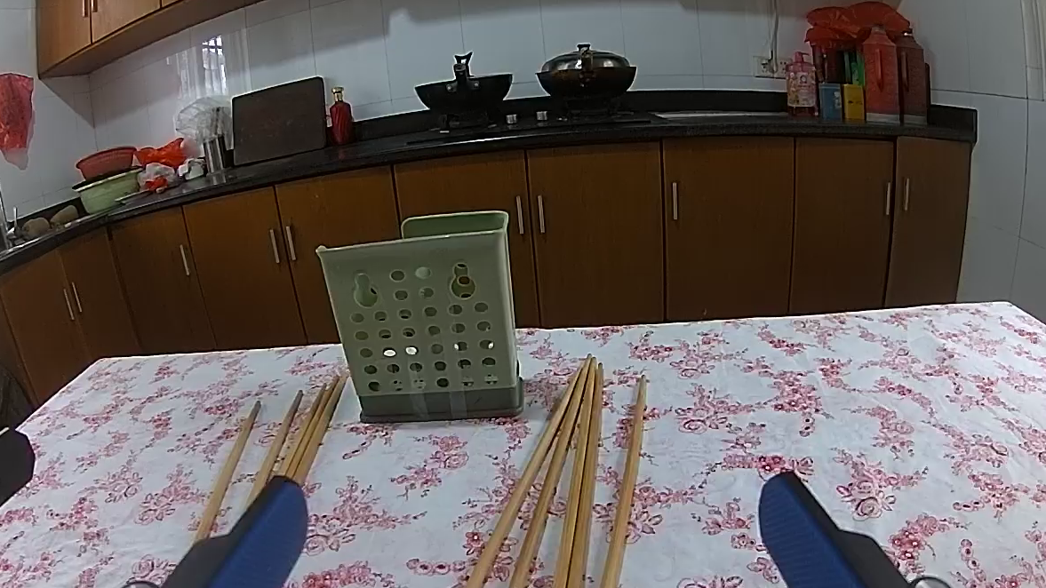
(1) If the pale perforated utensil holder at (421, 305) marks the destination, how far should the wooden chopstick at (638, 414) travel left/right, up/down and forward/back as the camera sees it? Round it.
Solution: 6 inches left, 3 inches up and 1 inch back
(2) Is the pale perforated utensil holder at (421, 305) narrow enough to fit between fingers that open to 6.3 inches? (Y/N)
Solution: Y
